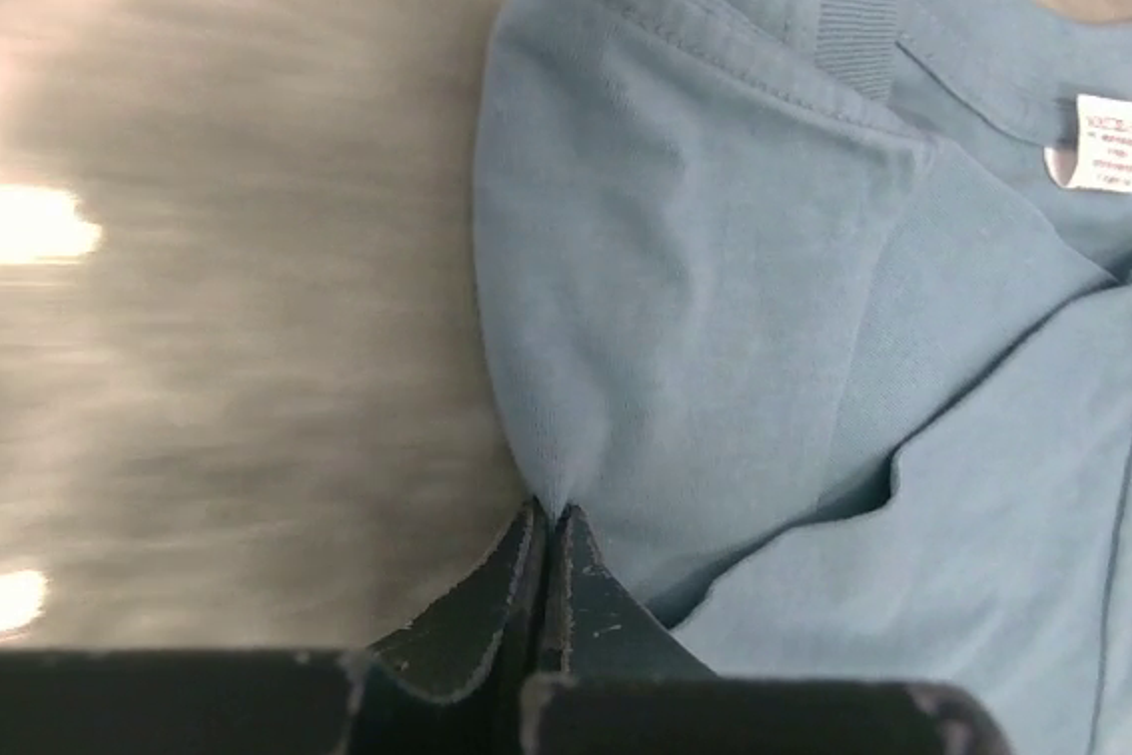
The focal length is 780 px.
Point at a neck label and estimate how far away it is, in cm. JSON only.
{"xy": [1113, 144], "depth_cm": 19.1}
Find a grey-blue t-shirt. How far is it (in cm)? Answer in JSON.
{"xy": [749, 304], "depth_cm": 15.9}
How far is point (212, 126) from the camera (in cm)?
11.0
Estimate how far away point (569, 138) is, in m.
0.133
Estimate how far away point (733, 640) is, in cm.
17.8
